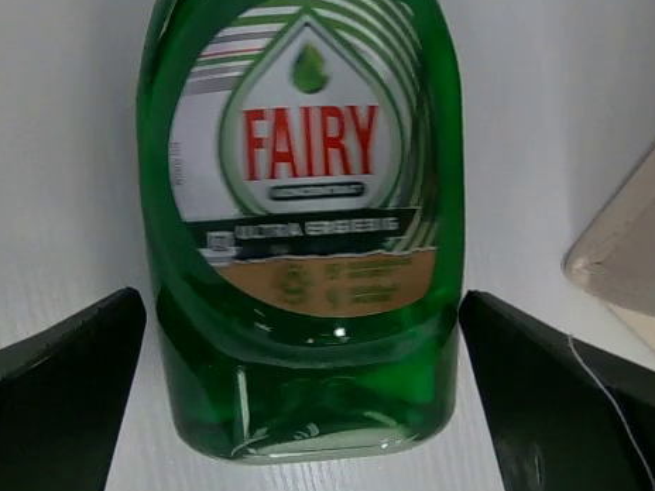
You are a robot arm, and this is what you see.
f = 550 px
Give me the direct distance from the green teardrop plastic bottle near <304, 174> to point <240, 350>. Approximately 1.7 inches
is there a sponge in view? No, there's no sponge in view.
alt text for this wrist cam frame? A green Fairy dish soap bottle sits between two black gripper fingers above a white surface.
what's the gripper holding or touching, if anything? looks like the green Fairy bottle
